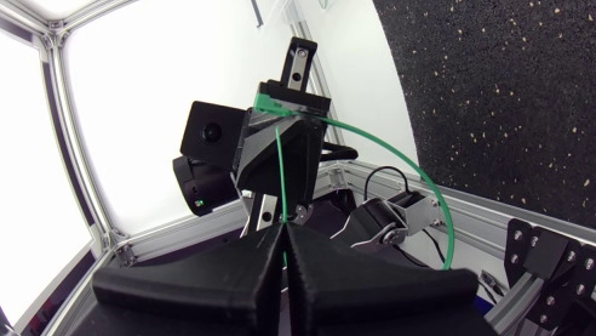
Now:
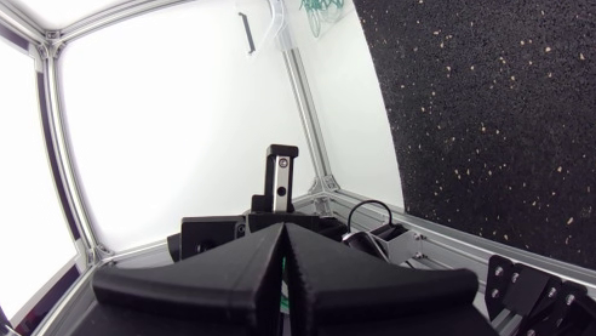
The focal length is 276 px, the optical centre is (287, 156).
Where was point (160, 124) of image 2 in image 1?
[170, 103]
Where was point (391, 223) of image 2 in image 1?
[408, 191]
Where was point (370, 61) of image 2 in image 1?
[380, 28]
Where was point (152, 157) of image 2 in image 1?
[163, 136]
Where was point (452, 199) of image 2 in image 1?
[468, 163]
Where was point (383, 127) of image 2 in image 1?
[396, 94]
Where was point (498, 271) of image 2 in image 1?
[517, 235]
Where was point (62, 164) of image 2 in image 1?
[72, 150]
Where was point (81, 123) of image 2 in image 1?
[90, 108]
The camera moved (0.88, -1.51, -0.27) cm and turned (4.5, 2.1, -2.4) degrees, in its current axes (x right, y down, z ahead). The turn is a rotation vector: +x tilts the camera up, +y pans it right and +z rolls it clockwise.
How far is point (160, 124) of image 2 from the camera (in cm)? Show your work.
Match in image 1: (170, 103)
Lens distortion: too large to triangulate
Depth by eye ≈ 72.1 cm
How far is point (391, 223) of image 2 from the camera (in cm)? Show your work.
Match in image 1: (408, 191)
Lens distortion: too large to triangulate
Depth by eye ≈ 47.7 cm
